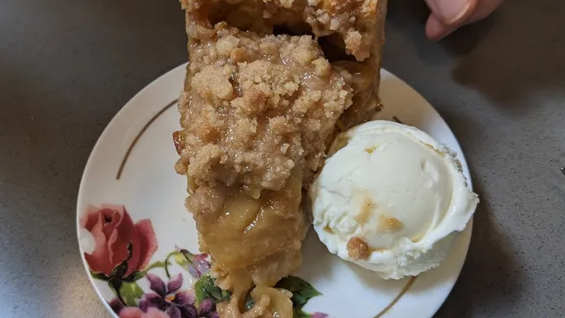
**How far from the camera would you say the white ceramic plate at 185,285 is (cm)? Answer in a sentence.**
From the lens, the white ceramic plate at 185,285 is about 37.4cm away.

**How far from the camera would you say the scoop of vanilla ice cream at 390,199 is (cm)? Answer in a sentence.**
From the lens, the scoop of vanilla ice cream at 390,199 is about 34.1cm away.

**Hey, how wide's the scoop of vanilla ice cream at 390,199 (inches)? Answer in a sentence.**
To grasp the scoop of vanilla ice cream at 390,199, the gripper must open about 2.4in.

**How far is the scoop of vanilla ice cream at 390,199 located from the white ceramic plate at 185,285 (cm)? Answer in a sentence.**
A string stretched from the scoop of vanilla ice cream at 390,199 to the white ceramic plate at 185,285 would measure 9.6cm.

